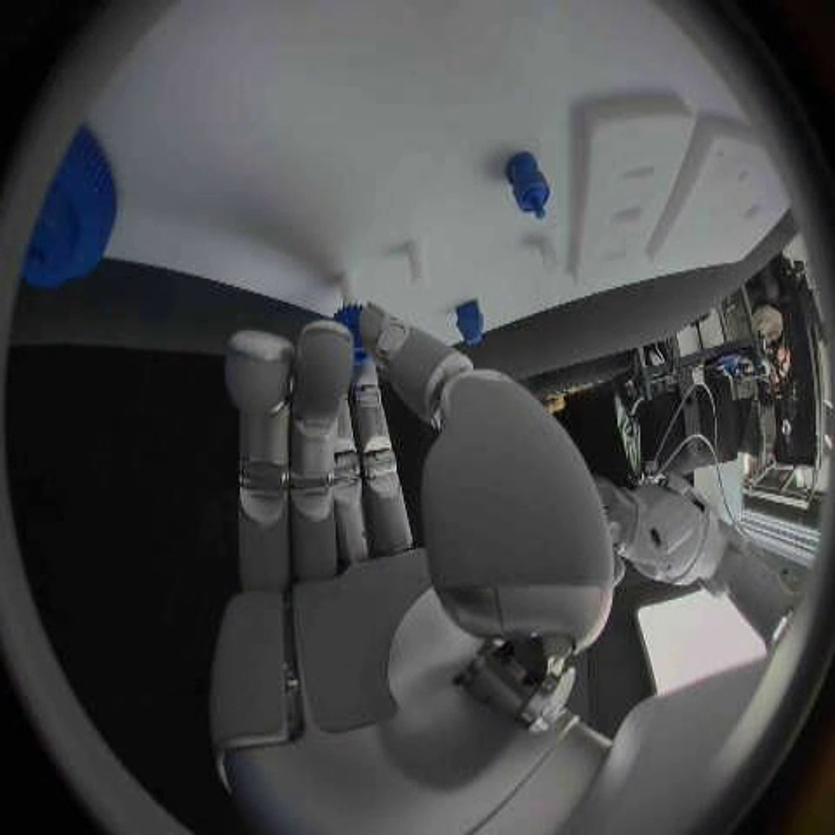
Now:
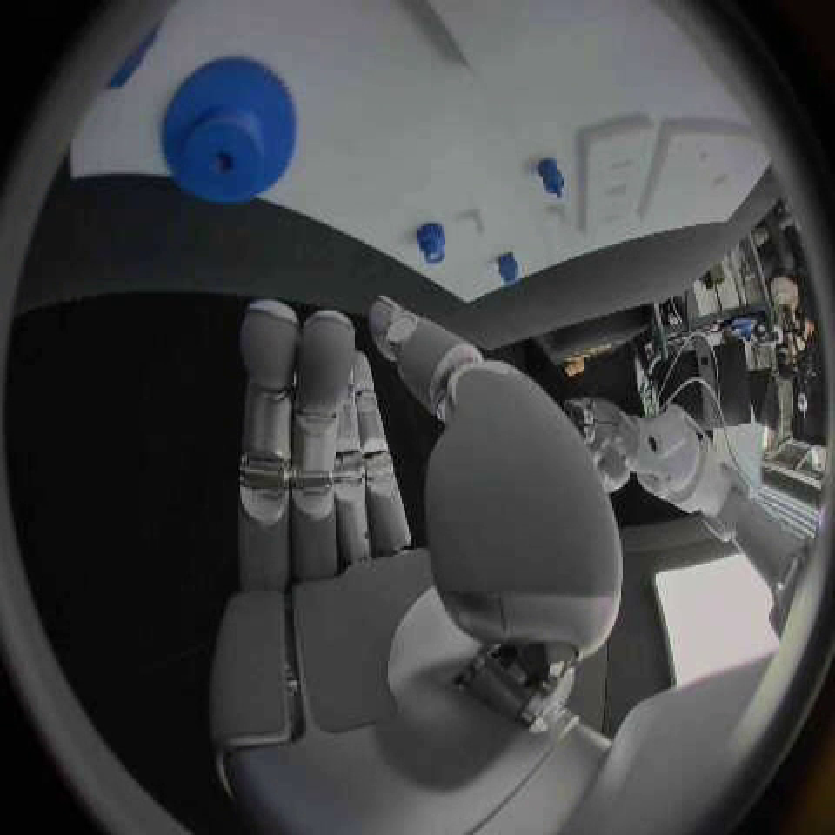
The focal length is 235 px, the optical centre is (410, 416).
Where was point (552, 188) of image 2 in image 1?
[529, 204]
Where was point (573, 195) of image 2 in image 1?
[563, 219]
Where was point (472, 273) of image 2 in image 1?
[424, 326]
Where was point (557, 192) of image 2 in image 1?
[537, 209]
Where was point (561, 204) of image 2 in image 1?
[543, 232]
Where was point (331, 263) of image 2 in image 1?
[232, 321]
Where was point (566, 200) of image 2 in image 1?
[551, 226]
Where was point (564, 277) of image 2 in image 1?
[545, 326]
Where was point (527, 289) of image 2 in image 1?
[496, 342]
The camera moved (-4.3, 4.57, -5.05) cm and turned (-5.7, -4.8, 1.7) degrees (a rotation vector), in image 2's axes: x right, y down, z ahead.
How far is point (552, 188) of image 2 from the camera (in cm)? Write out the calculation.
Match in image 1: (529, 204)
Lens distortion: too large to triangulate
Depth by eye ≈ 10.5 cm
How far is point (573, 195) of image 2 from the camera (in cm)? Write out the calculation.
Match in image 1: (563, 219)
Lens distortion: too large to triangulate
Depth by eye ≈ 12.5 cm
